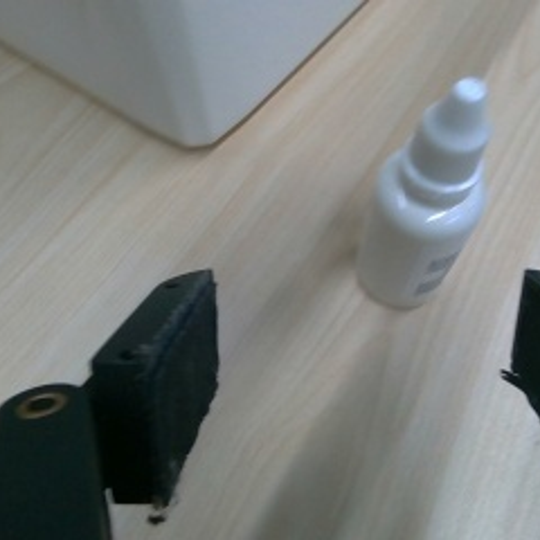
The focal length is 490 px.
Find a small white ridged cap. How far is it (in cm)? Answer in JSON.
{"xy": [448, 140], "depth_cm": 10.7}
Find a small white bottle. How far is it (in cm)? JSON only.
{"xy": [424, 214], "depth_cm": 12.3}
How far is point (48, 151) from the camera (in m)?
0.19
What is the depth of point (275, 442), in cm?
14.9
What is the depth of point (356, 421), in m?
0.15
